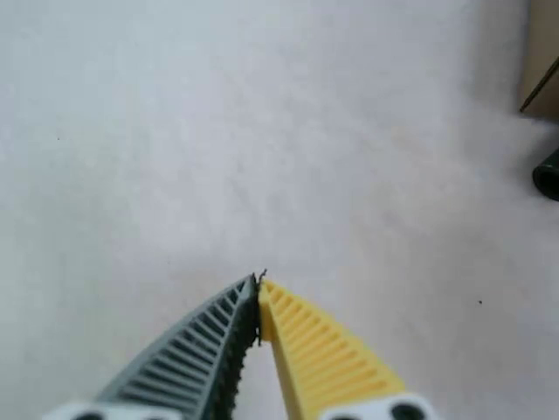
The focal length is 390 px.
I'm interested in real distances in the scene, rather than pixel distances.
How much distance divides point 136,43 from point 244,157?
11.3 centimetres

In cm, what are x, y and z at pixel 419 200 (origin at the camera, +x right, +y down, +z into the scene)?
(6.6, -0.6, 18.6)

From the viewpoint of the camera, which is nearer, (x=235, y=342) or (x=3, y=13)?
(x=235, y=342)

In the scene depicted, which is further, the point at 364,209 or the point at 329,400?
the point at 364,209

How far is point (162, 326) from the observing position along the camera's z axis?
0.593 ft

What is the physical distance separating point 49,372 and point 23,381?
0.044ft

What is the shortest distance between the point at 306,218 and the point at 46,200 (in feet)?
0.468

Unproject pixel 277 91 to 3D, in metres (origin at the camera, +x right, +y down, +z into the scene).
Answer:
(-0.001, -0.069, 0.221)

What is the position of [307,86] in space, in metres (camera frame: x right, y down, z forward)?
(0.016, -0.071, 0.219)

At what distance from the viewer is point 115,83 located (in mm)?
241

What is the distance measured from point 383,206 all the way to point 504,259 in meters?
0.055

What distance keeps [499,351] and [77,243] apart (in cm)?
20.1

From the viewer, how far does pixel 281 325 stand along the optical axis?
0.362ft

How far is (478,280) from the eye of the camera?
6.67 inches

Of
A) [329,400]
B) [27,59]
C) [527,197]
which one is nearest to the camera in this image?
[329,400]

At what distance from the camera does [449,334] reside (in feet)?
0.536

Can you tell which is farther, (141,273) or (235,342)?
(141,273)

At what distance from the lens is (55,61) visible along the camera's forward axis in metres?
0.256

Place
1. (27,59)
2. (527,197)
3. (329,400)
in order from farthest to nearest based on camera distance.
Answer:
(27,59) → (527,197) → (329,400)

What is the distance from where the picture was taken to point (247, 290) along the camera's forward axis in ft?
0.415

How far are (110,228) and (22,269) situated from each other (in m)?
0.049

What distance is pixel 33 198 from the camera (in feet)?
0.715

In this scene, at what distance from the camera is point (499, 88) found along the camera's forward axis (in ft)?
0.659
